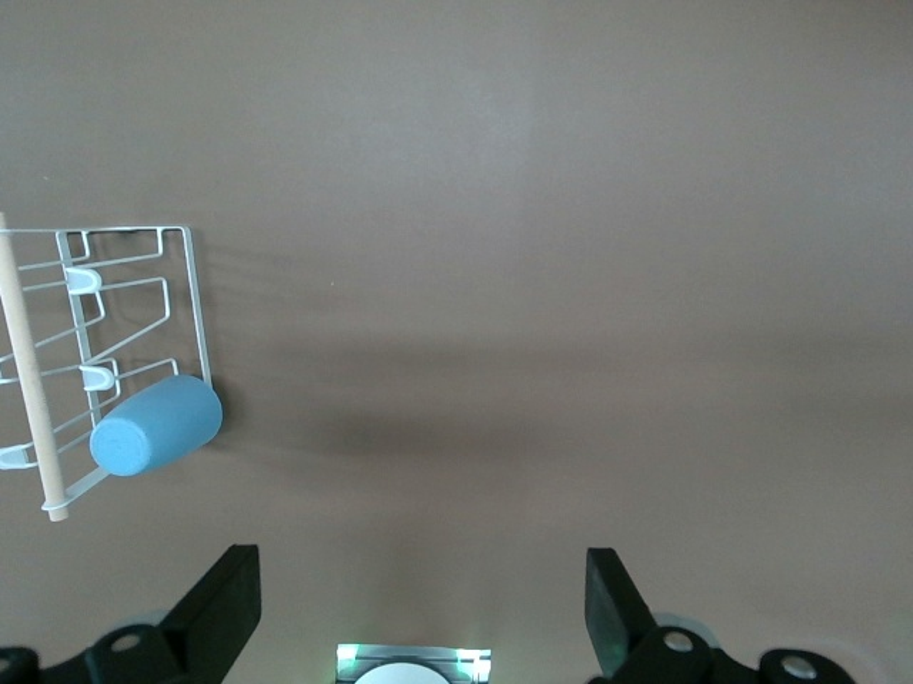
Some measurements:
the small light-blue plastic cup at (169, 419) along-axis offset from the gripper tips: 13.0 in.
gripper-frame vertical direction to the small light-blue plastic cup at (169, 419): Down.
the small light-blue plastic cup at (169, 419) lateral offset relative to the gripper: 10.0 in to the left.
